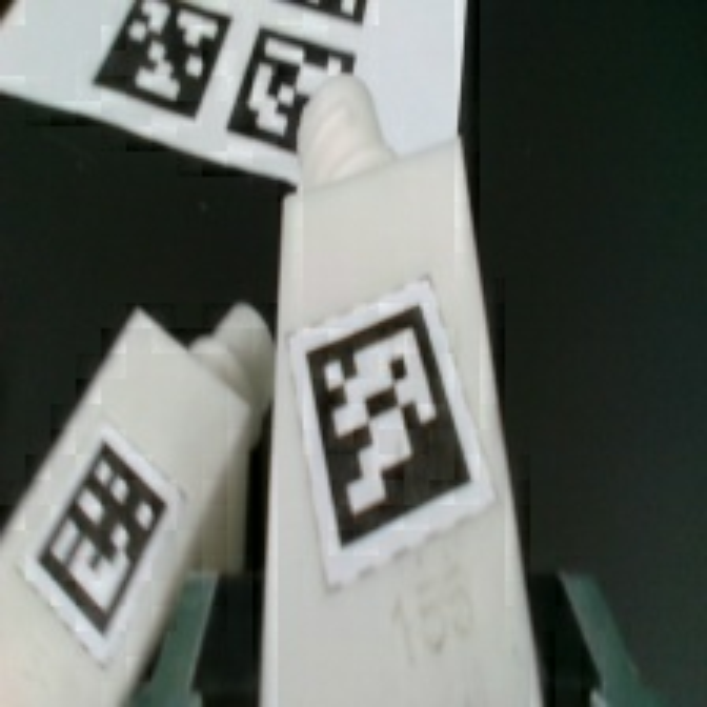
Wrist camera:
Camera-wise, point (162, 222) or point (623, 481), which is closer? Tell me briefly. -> Looking at point (162, 222) and point (623, 481), what sits nearer the lens is point (623, 481).
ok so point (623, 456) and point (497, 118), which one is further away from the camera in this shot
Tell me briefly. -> Comparing point (623, 456) with point (497, 118), the object at greater depth is point (497, 118).
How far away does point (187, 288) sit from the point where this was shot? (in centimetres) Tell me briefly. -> In this image, the depth of point (187, 288) is roughly 18.3 centimetres.
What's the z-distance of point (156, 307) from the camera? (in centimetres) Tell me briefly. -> From where the picture was taken, point (156, 307) is about 17.9 centimetres away.
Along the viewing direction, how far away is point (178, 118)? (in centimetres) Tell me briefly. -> The distance between the lens and point (178, 118) is 21.6 centimetres.
